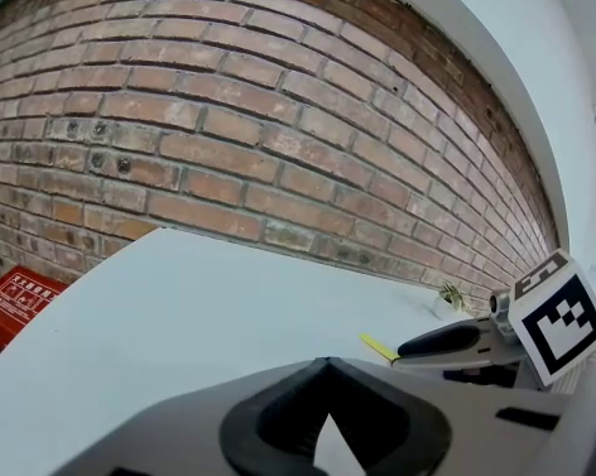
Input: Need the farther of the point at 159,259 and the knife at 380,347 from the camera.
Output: point at 159,259
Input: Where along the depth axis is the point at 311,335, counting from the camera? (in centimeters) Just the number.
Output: 19.9
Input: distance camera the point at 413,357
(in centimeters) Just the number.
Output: 14.4
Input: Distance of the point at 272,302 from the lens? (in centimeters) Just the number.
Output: 24.0
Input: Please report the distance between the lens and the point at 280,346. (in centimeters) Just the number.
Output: 17.1
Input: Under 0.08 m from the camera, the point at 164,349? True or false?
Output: False.
